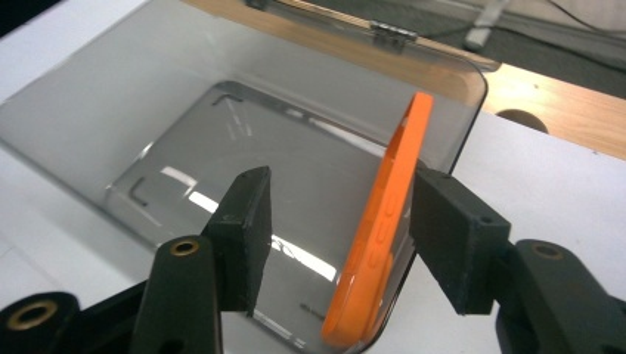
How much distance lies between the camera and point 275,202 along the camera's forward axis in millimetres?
245

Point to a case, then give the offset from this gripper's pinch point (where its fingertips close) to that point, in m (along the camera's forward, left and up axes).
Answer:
(384, 221), offset (0.038, -0.025, -0.013)

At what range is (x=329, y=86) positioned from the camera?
30.7 cm

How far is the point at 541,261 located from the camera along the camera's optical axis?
6.4 centimetres

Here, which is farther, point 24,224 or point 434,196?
point 24,224

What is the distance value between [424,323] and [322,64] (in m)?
0.248

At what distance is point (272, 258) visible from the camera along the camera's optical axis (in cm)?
22.3

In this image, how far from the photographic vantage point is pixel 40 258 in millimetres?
233

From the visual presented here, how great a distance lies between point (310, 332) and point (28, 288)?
199 millimetres

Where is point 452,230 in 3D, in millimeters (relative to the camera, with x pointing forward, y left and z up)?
(79, -35, -13)

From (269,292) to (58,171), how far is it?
0.532 ft

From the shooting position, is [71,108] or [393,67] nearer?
[71,108]

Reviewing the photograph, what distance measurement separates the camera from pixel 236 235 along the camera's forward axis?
0.239 ft

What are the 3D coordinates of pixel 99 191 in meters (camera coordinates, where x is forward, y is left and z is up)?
(0.256, 0.171, -0.011)

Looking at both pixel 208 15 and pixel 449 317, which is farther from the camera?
pixel 208 15

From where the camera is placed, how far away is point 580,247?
0.719ft

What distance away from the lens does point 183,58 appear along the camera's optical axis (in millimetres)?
340

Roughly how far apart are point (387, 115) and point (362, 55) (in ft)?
0.277
